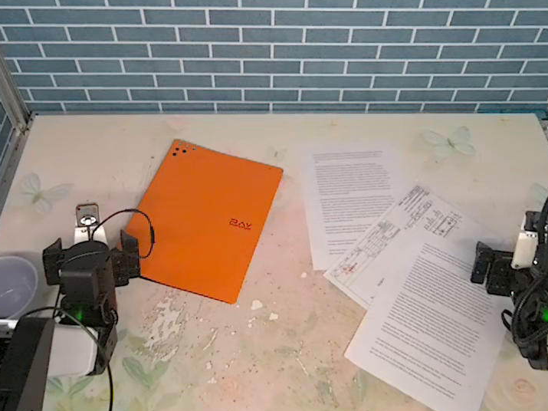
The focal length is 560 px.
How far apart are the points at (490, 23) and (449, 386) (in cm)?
68.0
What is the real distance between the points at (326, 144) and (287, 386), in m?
0.525
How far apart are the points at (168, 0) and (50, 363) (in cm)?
70.8
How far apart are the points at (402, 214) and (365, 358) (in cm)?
29.9
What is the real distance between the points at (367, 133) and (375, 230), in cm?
25.9
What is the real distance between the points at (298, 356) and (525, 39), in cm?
76.3
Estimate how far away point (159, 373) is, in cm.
88.0
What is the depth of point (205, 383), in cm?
86.9
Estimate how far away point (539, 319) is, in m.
0.756
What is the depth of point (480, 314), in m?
0.946
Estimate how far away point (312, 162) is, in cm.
116.5
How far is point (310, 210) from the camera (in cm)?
108.5
